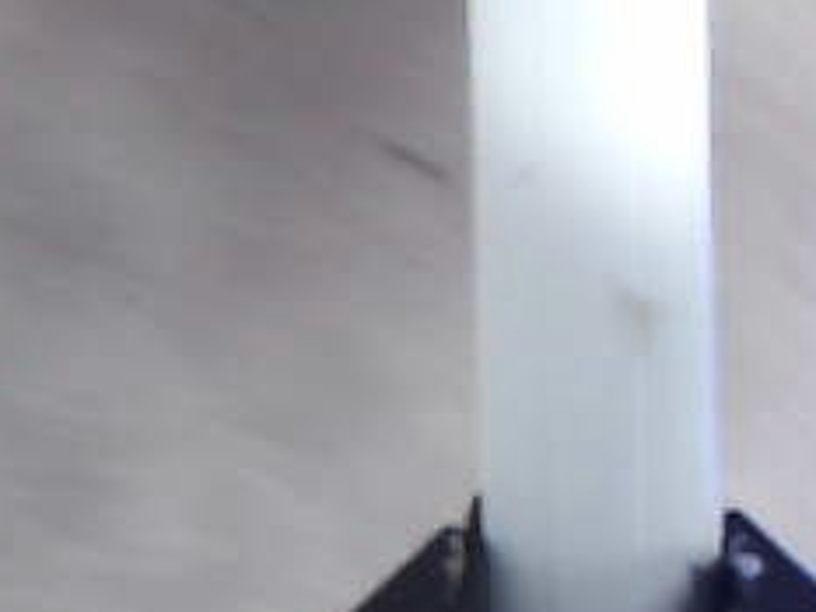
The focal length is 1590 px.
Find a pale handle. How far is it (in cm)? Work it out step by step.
Pixel: (593, 180)
Edges: (478, 246), (713, 242)
Size in the image = √((713 - 478)² + (246 - 242)²) = 235 px
Real size ≈ 1.7 cm
Distance = focal length × real size / size in the image = 1590 × 1.7 / 235 = 11.5 cm
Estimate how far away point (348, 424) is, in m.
0.275
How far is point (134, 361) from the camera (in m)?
0.282
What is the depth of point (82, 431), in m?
0.283
